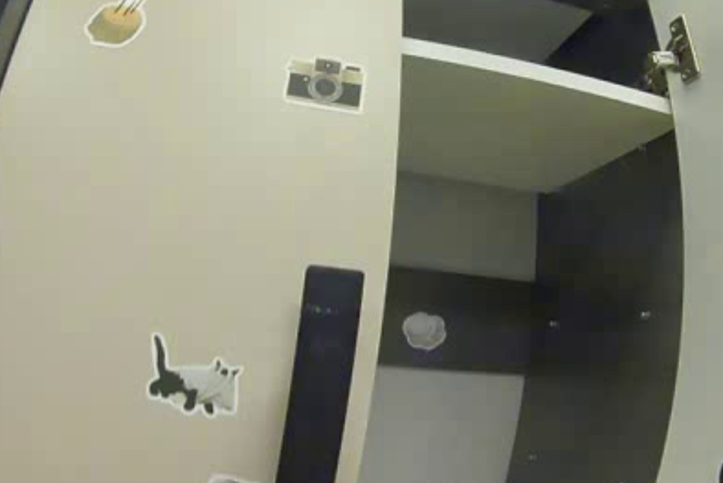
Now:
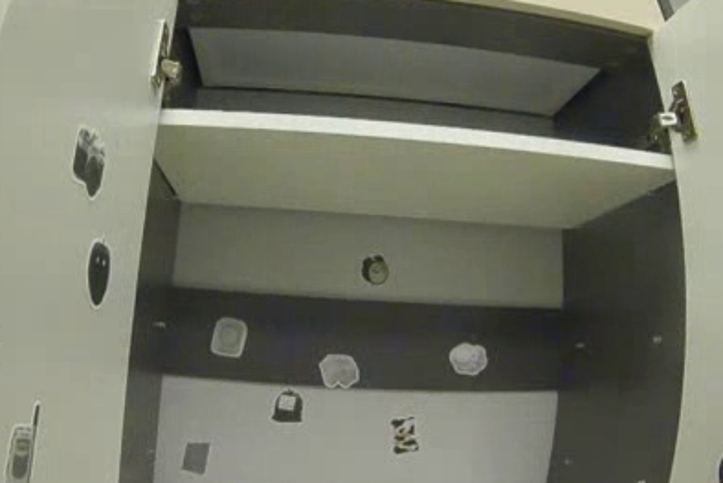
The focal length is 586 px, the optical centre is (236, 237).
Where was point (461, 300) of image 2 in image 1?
[420, 264]
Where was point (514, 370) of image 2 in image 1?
[476, 347]
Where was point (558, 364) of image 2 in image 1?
[527, 344]
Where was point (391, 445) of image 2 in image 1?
hidden
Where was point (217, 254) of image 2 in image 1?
hidden
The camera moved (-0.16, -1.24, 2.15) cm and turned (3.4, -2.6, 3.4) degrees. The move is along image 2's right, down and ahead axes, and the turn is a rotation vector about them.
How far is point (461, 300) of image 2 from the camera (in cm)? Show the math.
Same point in image 1: (420, 264)
Lens distortion: too large to triangulate
Depth ~ 68.7 cm
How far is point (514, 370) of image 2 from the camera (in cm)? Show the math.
Same point in image 1: (476, 347)
Lens distortion: too large to triangulate
Depth ~ 66.2 cm
